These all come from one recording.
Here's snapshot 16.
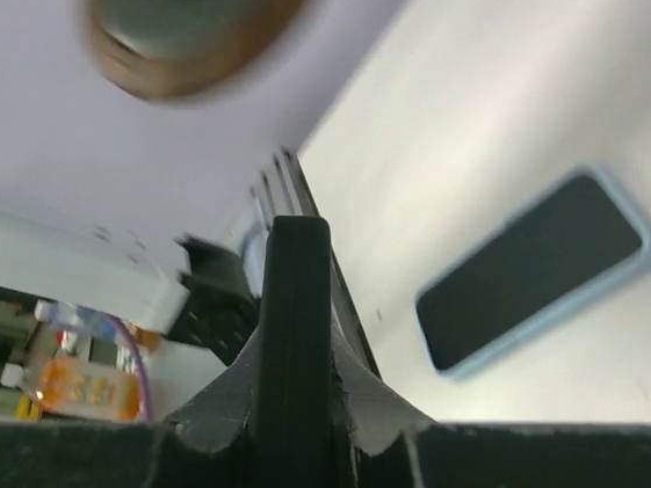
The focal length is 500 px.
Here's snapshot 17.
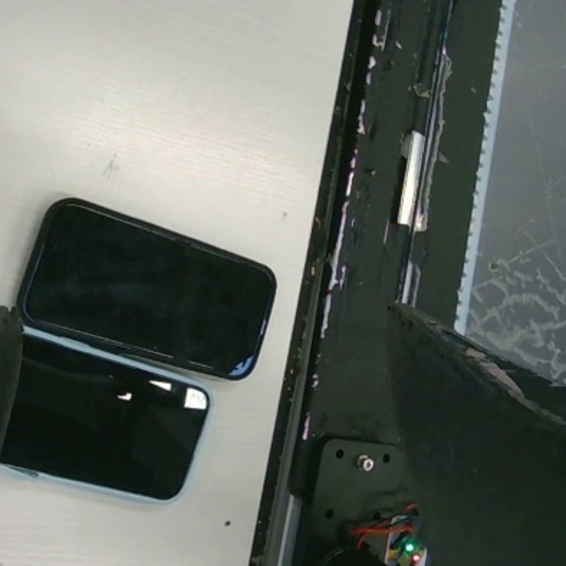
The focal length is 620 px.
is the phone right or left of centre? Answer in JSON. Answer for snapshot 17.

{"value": "left"}

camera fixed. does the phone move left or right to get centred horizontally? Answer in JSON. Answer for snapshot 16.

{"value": "left"}

